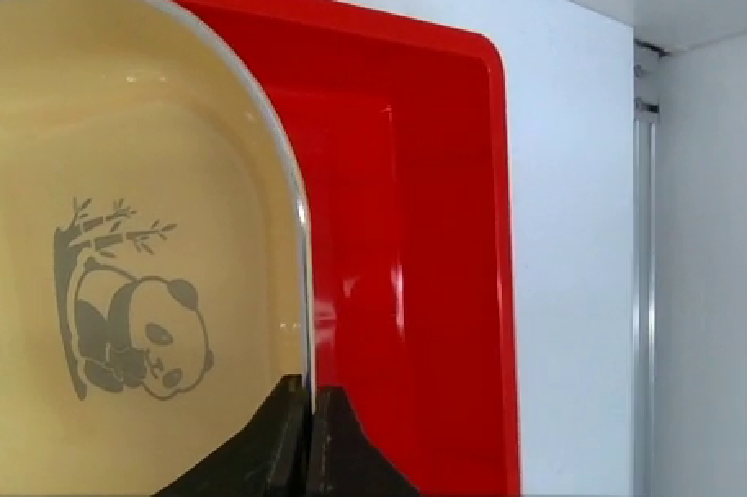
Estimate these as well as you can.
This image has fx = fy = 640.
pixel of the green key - Not in frame.
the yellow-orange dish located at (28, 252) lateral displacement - Left: 7.9 cm.
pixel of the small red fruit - No small red fruit visible.
